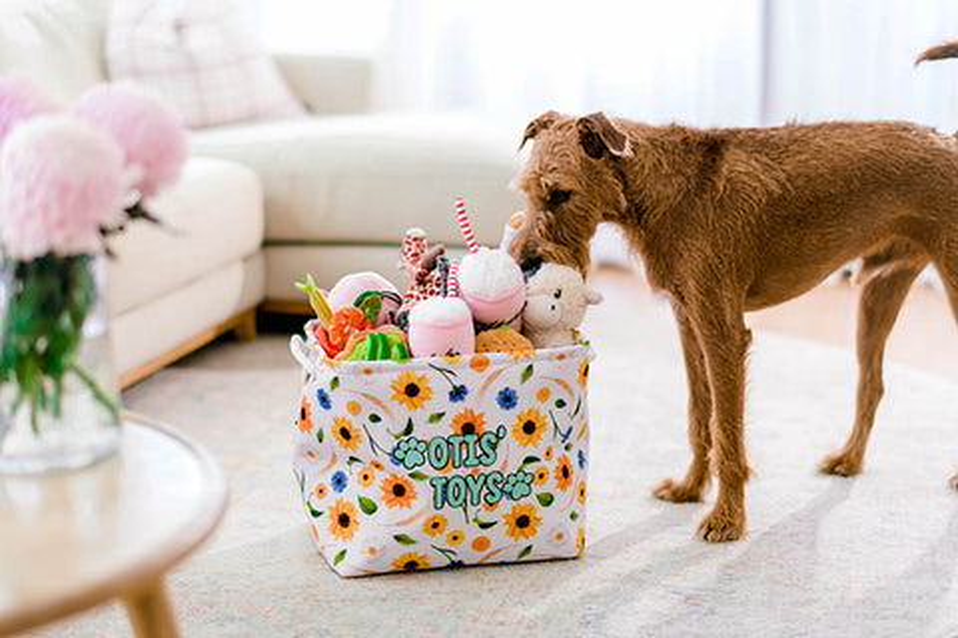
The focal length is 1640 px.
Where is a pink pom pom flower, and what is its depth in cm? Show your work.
Pixel: (138, 132)
Opposite edges: (96, 86), (176, 176)
Size in pixels = sqrt((176 - 96)^2 + (176 - 86)^2) = 120 px
Actual size: about 11.1 cm
Distance = focal length * actual size / size in pixels = 1640 * 11.1 / 120 = 151.7 cm
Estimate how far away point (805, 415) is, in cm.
260.7
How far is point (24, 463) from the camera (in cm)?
150.9
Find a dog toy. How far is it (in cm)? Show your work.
Pixel: (489, 282)
Opposite edges: (456, 200), (515, 329)
Size in pixels = sqrt((515 - 456)^2 + (329 - 200)^2) = 142 px
Actual size: about 17.2 cm
Distance = focal length * actual size / size in pixels = 1640 * 17.2 / 142 = 198.6 cm
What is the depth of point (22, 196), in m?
1.415
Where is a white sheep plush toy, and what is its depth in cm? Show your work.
Pixel: (555, 306)
Opposite edges: (543, 345), (567, 266)
Size in pixels = sqrt((567 - 543)^2 + (345 - 266)^2) = 83 px
Actual size: about 10.3 cm
Distance = focal length * actual size / size in pixels = 1640 * 10.3 / 83 = 203.5 cm
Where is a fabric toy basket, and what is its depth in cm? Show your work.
Pixel: (442, 459)
Opposite edges: (294, 467), (585, 451)
Size in pixels = sqrt((585 - 294)^2 + (467 - 451)^2) = 291 px
Actual size: about 35.2 cm
Distance = focal length * actual size / size in pixels = 1640 * 35.2 / 291 = 198.4 cm
